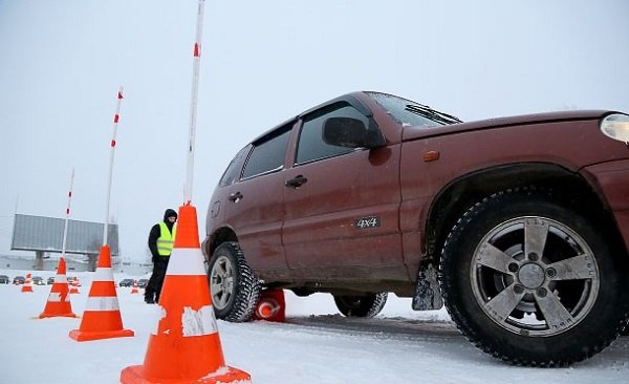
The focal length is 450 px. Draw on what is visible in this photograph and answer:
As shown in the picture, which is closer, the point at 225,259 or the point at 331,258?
the point at 331,258

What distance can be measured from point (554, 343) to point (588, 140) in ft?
3.23

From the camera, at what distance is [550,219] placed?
2.21m

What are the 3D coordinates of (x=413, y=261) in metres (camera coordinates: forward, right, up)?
(2.70, 0.60, -0.42)

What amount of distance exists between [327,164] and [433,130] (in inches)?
36.6

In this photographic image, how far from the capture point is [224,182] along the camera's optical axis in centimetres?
517

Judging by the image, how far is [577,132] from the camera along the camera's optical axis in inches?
86.4

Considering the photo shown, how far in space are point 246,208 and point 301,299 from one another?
4.98 meters

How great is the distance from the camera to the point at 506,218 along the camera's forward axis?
2299 millimetres

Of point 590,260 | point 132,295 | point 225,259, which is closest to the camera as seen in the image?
point 590,260

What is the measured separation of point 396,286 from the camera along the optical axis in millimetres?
3113

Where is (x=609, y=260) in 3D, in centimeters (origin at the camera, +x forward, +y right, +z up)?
(207, 137, -32)

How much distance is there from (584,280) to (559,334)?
0.29 metres

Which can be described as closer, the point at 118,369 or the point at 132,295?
the point at 118,369

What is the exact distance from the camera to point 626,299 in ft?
6.65

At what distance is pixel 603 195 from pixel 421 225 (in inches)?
36.4

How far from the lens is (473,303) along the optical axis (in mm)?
2295

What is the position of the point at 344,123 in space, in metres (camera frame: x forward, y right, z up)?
(2.90, 0.19, 0.45)

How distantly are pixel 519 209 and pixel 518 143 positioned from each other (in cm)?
35

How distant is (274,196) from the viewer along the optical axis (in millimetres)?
3895

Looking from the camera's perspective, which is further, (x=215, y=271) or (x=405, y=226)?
(x=215, y=271)

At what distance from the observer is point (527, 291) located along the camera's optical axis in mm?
2203

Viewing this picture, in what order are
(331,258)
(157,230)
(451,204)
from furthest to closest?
(157,230) > (331,258) > (451,204)
